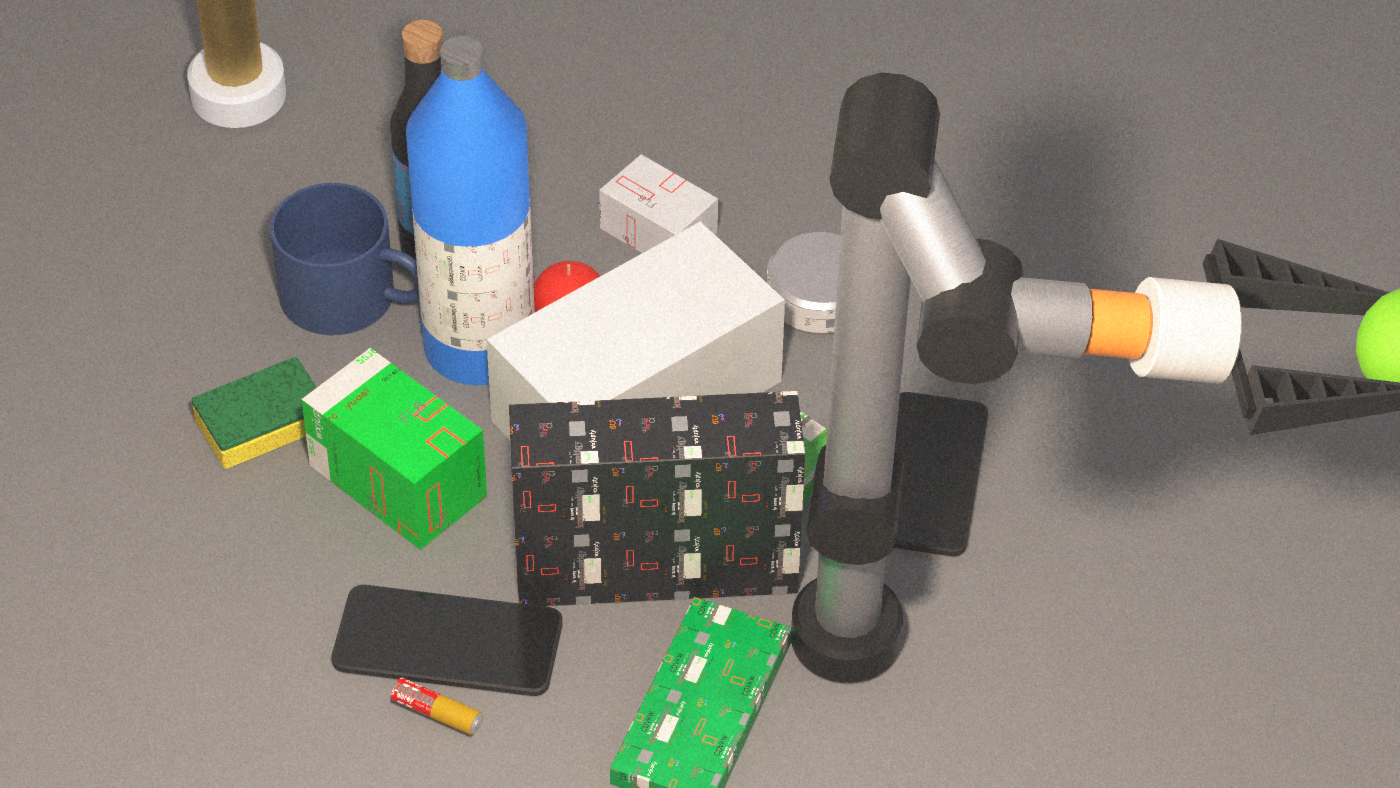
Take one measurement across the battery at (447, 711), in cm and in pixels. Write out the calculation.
Physical size ≈ 6.9 cm
Opposite edges: (393, 687), (479, 725)
Size in the image = √((479 − 393)² + (725 − 687)²) = 94 px
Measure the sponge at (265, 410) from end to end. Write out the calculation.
Physical size ≈ 8.5 cm
Opposite edges: (204, 435), (308, 393)
Size in the image = √((308 − 204)² + (435 − 393)²) = 112 px
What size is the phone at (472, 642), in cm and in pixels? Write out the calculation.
Physical size ≈ 15.9 cm
Opposite edges: (339, 626), (555, 653)
Size in the image = √((555 − 339)² + (653 − 626)²) = 218 px
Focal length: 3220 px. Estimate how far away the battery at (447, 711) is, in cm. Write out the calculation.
Depth = focal length × physical size ÷ size in the image = 3220 × 6.9 ÷ 94 = 236.4 cm
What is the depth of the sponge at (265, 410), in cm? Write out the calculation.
Depth = focal length × physical size ÷ size in the image = 3220 × 8.5 ÷ 112 = 244.4 cm
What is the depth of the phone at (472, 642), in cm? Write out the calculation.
Depth = focal length × physical size ÷ size in the image = 3220 × 15.9 ÷ 218 = 234.9 cm
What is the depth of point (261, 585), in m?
2.36
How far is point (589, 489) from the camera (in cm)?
225.5
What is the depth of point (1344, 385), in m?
1.99
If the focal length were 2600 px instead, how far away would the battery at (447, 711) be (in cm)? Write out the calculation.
Depth = focal length × physical size ÷ size in the image = 2600 × 6.9 ÷ 94 = 190.9 cm
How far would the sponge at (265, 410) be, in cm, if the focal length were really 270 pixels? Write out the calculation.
Depth = focal length × physical size ÷ size in the image = 270 × 8.5 ÷ 112 = 20.5 cm
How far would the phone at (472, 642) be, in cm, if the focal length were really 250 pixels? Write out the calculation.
Depth = focal length × physical size ÷ size in the image = 250 × 15.9 ÷ 218 = 18.2 cm
